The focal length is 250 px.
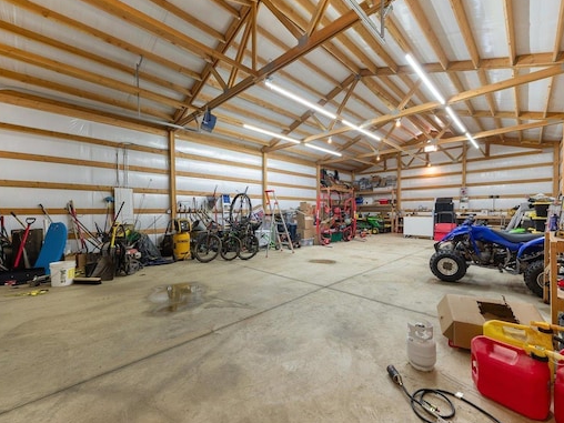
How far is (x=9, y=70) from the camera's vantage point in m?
4.60

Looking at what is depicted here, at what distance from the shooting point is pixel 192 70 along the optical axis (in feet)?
17.0

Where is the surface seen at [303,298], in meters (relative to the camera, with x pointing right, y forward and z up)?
(0.31, 3.17, -1.13)

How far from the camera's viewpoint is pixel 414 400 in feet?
4.58

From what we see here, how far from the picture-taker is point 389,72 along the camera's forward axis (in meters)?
5.13

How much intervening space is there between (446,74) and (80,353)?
689cm

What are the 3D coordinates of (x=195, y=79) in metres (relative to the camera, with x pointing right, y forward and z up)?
(-1.78, 5.35, 2.80)

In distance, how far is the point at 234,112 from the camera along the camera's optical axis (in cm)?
673

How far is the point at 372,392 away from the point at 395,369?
32 centimetres

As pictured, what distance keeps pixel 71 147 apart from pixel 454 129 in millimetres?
11348

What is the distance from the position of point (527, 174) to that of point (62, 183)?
45.2ft

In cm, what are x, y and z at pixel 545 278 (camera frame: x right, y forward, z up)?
(308, 262, -77)

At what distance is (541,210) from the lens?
546 centimetres

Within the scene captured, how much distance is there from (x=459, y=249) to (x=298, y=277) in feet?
8.92

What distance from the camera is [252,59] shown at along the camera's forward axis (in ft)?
13.5

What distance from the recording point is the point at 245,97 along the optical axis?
20.4ft

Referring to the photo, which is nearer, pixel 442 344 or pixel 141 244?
pixel 442 344

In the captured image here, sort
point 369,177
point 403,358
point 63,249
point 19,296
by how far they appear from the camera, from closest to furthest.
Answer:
point 403,358 → point 19,296 → point 63,249 → point 369,177

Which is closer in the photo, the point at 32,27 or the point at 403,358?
the point at 403,358

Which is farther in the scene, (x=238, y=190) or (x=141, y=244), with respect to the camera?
(x=238, y=190)

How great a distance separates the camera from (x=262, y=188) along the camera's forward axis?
8917 millimetres

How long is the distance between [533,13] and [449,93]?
2814 millimetres

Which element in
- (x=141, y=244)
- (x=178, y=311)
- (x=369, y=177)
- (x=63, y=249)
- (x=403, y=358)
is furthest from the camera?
(x=369, y=177)
